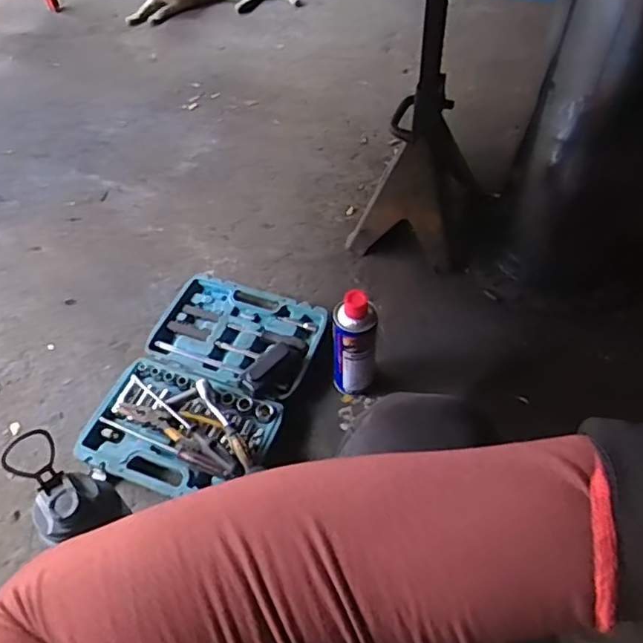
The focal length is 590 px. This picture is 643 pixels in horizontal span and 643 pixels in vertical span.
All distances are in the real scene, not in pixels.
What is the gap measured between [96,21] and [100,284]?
1.030 m

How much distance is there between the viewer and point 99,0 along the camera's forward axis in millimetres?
1754

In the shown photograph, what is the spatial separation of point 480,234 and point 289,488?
0.916 meters

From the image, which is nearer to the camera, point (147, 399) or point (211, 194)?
point (147, 399)

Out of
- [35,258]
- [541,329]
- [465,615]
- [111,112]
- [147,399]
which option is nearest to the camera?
[465,615]

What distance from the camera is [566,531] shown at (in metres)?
0.180

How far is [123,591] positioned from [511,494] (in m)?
0.127

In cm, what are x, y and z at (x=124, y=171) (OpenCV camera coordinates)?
(-44.0, -33.6, 130.1)

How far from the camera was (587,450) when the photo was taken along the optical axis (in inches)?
7.74

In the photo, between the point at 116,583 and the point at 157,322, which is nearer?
the point at 116,583

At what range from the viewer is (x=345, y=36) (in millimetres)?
1542

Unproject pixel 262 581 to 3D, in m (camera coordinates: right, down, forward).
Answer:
(-0.019, 0.083, 0.192)

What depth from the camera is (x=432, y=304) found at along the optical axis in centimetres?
104.7

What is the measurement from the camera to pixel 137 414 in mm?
897

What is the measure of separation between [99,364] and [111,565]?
85.7 centimetres

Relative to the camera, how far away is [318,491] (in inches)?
8.24

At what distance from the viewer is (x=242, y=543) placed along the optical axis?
19.9 centimetres

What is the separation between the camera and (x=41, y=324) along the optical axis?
1.057 meters

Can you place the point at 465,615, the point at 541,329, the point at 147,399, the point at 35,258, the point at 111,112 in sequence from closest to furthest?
the point at 465,615 < the point at 147,399 < the point at 541,329 < the point at 35,258 < the point at 111,112

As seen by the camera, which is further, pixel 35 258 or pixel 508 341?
pixel 35 258

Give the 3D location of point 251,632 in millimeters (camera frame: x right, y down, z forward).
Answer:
(-22, 96, 187)

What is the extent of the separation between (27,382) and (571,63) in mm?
974

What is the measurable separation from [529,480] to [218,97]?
4.622 ft
